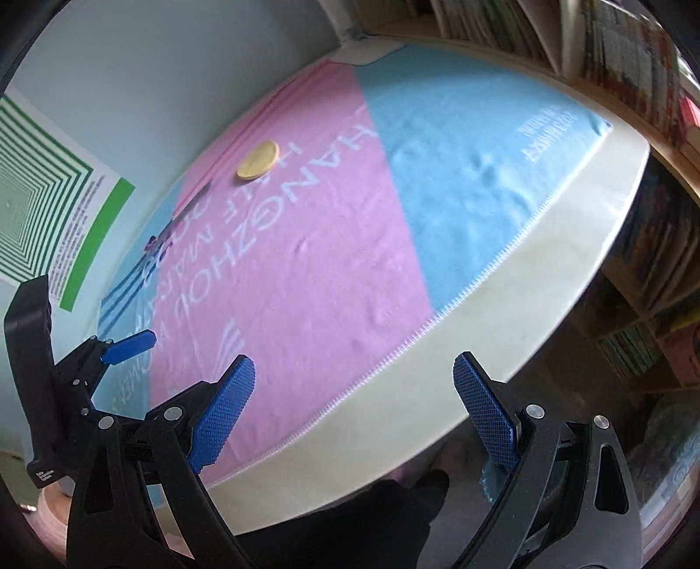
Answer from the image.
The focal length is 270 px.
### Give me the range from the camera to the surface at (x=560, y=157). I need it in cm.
19.2cm

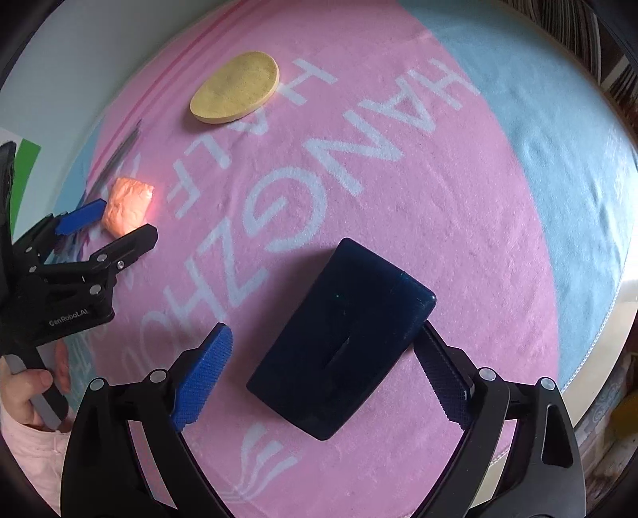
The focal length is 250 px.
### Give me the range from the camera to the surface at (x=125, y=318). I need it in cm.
14.9cm

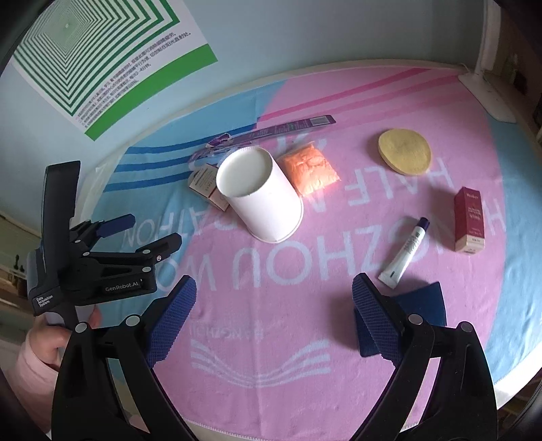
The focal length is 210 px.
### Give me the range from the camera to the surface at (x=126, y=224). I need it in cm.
22.1cm

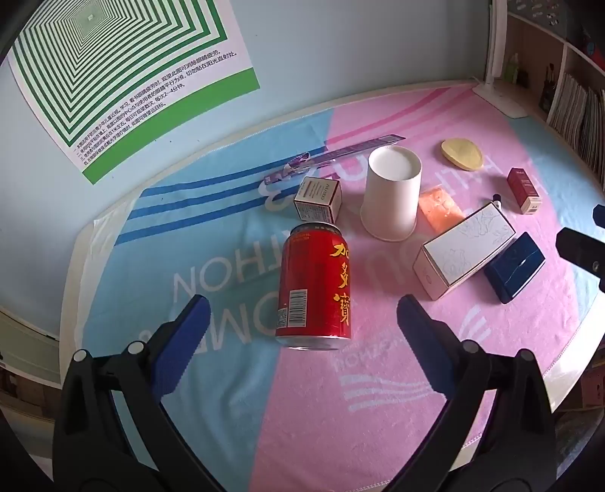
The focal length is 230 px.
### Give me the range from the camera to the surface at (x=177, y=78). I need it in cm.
32.8cm

